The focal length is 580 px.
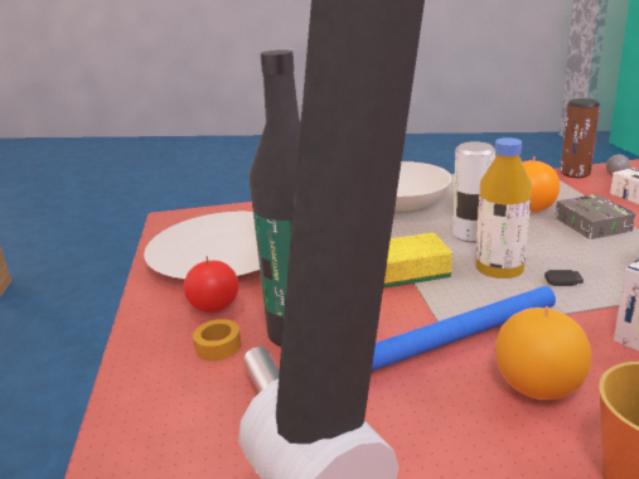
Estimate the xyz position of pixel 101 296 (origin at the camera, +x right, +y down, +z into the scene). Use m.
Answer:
(-0.800, 0.209, 2.184)

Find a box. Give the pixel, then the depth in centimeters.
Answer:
[595,216], 79.5 centimeters

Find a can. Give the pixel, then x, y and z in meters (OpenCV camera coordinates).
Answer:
(580, 138), at (0.453, -0.176, 0.980)

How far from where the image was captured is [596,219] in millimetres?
784

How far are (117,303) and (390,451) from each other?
6.415 ft

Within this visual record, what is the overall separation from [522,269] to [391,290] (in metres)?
0.169

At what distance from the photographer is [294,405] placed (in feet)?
1.070

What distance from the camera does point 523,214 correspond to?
68.2 centimetres

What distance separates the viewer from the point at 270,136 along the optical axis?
0.541m

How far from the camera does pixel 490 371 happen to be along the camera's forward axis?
0.567 metres

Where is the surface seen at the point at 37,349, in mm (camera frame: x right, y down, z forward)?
(-898, 350, 1910)

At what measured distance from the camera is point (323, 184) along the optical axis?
280 mm

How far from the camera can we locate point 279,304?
0.601 meters

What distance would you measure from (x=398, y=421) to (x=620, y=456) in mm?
180

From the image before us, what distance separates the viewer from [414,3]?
0.255 m
